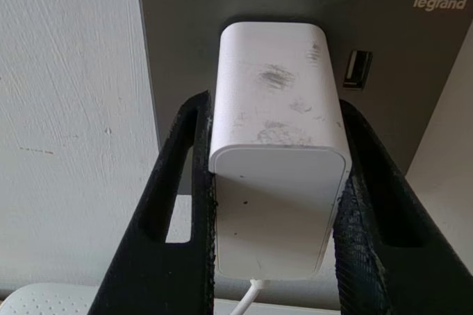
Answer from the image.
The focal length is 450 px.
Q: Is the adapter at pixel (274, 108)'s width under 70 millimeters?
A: Yes
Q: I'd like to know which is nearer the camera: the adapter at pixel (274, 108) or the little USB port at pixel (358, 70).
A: The adapter.
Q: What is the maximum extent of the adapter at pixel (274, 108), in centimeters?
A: About 6.9 centimeters, I think.
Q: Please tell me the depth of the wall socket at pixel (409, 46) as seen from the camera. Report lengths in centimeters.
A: Depth: 12.0 centimeters.
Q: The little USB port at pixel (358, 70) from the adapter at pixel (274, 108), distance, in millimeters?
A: 41 millimeters or so.
